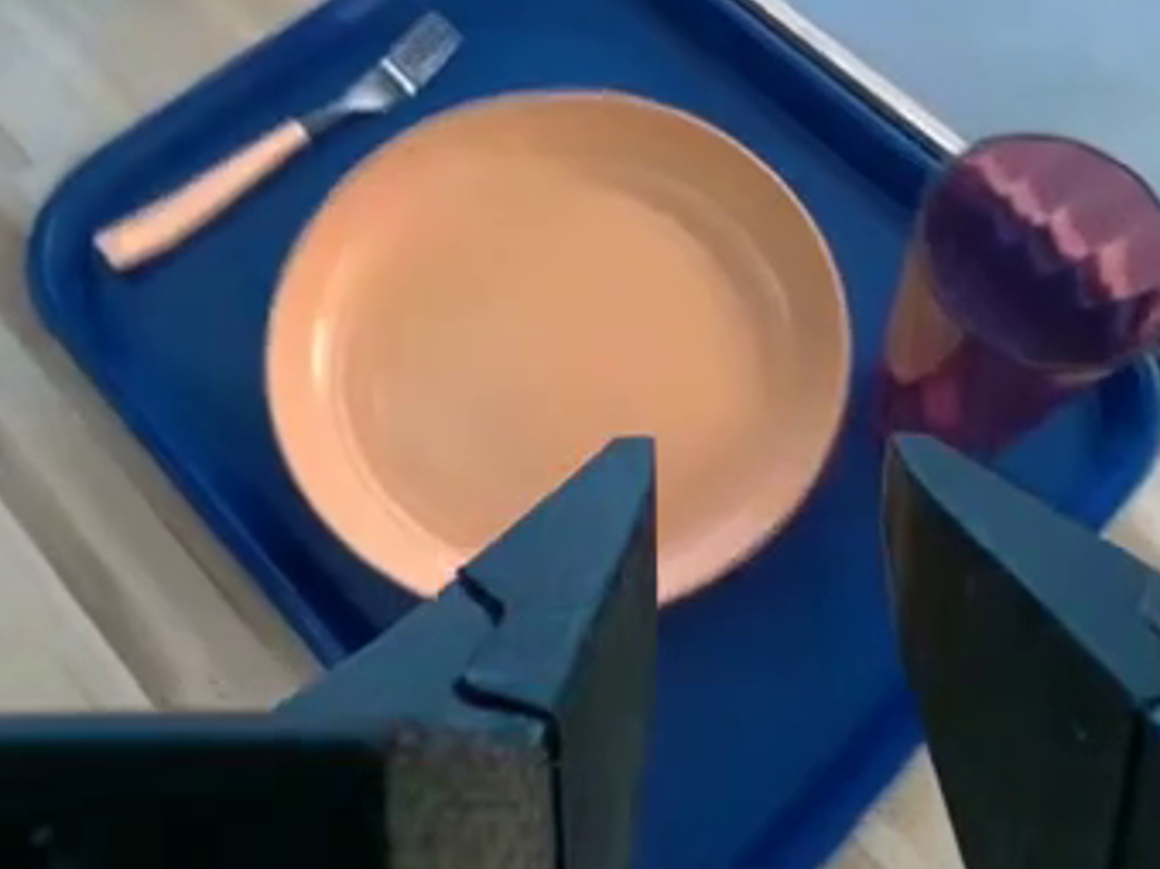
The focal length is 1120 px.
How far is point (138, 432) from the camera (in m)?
0.468
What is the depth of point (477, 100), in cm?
57.9
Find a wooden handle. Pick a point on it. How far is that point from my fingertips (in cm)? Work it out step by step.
Where the fingertips would meet: at (787, 481), depth ≈ 10.9 cm
Wooden handle: at (172, 217), depth ≈ 52.6 cm
Forward = object depth − fingertip depth = 52.6 − 10.9 = 41.7 cm
Right of the fingertips ≈ -25.1 cm
Down from the fingertips ≈ -5.4 cm
Total distance = √(forward² + right² + down²) = √(41.7² + (-25.1)² + (-5.4)²) = 49.0 cm
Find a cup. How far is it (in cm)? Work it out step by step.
Pixel: (1041, 275)
Edges: (903, 265), (1156, 337)
Apparent size = √((1156 − 903)² + (337 − 265)²) = 263 px
Physical size ≈ 8.4 cm
Depth = focal length × physical size ÷ apparent size = 1120 × 8.4 ÷ 263 = 35.8 cm
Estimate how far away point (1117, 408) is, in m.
0.500
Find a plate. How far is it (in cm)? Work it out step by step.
Pixel: (562, 292)
Edges: (268, 340), (847, 348)
Apparent size = √((847 − 268)² + (348 − 340)²) = 579 px
Physical size ≈ 24.9 cm
Depth = focal length × physical size ÷ apparent size = 1120 × 24.9 ÷ 579 = 48.2 cm
